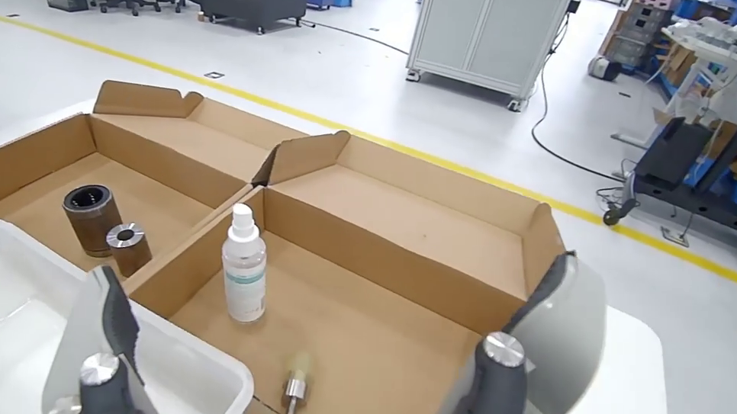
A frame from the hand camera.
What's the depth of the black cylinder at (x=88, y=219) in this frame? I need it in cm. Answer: Close to 39.1 centimeters.
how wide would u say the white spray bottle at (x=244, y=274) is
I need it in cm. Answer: Somewhere near 3.8 centimeters.
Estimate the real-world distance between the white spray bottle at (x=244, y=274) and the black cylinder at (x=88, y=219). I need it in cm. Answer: Just about 19.9 centimeters.
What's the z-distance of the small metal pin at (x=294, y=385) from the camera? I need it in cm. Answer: I'd estimate 32.1 centimeters.
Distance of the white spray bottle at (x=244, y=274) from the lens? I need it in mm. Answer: Its depth is about 330 millimeters.
